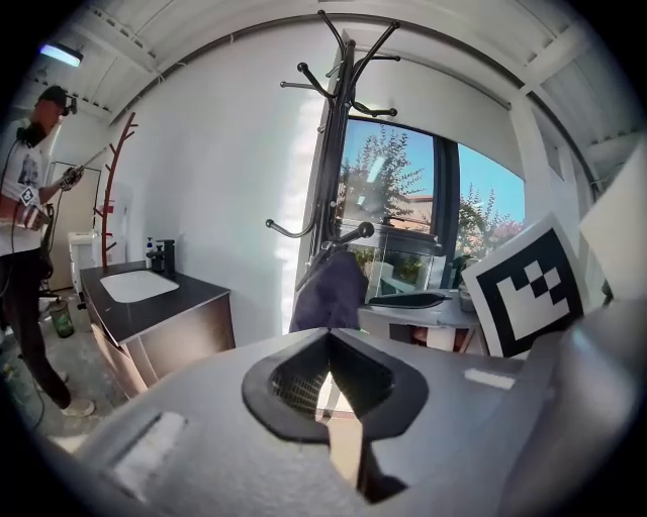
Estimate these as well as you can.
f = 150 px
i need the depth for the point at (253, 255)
57.3 cm.
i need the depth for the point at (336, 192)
28.2 cm.
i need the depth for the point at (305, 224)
55.2 cm.
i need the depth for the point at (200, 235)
58.4 cm.
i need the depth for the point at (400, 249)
79.7 cm.
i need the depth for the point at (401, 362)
6.2 cm.
